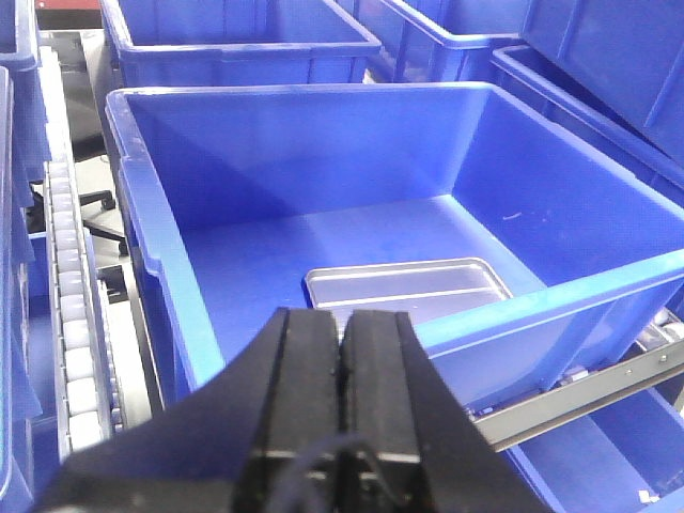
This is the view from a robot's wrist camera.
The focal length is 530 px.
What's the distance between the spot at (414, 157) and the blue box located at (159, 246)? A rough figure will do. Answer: 17 in
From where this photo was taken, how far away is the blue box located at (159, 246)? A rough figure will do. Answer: 13 in
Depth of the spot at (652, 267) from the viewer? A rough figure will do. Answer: 16 in
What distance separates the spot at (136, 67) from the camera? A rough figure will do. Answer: 24 in
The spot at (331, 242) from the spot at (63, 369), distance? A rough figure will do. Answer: 12 in
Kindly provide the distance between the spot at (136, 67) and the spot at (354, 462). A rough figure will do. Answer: 25 in
